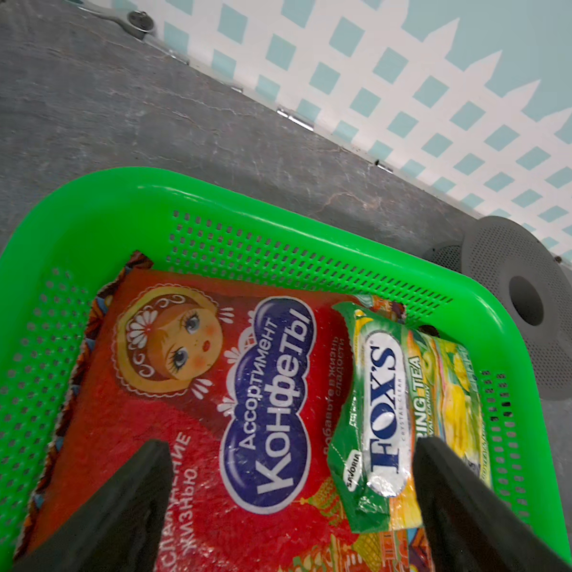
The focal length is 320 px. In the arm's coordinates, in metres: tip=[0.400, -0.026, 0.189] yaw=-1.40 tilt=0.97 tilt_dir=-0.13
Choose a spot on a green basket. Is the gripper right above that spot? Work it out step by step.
Green basket: at (24, 277)
Where the gripper would land: (214, 449)
Offset right in the image ≈ -0.106 m
Offset up in the image ≈ 0.074 m
Image right, in the arm's axes = (cos(yaw), sin(yaw)) = (cos(-1.40), sin(-1.40)) = (0.170, -0.985)
Image up, in the arm's axes = (-sin(yaw), cos(yaw)) = (0.985, 0.170)
Move = offset right × image right + offset up × image up = -0.106 × (0.170, -0.985) + 0.074 × (0.985, 0.170) = (0.055, 0.117) m
New position = tip + move = (0.400, -0.026) + (0.055, 0.117) = (0.455, 0.091) m
Length of the move = √(0.055² + 0.117²) = 0.129 m
Lined up (within 0.02 m)? 0.129 ≥ 0.02, so no
